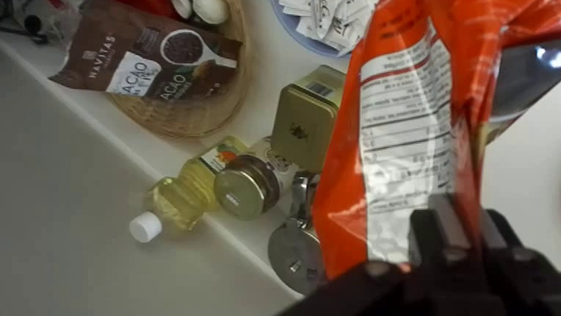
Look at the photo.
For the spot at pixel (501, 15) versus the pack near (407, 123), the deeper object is the pack near (407, 123).
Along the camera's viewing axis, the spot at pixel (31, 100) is 78.9 centimeters out.
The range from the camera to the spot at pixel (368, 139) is 17.5 centimeters.
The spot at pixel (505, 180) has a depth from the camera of 59.9 centimeters.
